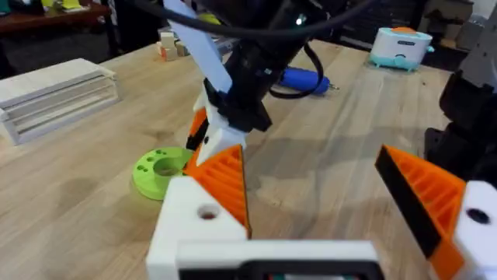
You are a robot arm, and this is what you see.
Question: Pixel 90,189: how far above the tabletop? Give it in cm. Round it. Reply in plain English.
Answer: Its height is 0 centimeters.

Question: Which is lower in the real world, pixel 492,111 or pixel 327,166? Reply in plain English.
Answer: Pixel 327,166 is lower.

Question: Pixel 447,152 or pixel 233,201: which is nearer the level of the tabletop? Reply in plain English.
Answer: Pixel 447,152 is lower.

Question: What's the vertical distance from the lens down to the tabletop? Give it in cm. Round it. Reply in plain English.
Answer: The camera is at 28 centimeters.

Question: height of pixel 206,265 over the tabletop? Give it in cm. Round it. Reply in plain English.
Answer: Its height is 21 centimeters.

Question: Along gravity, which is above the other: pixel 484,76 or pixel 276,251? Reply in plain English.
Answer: Pixel 276,251 is higher.

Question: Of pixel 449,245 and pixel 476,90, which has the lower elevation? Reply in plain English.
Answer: Pixel 476,90 is lower.

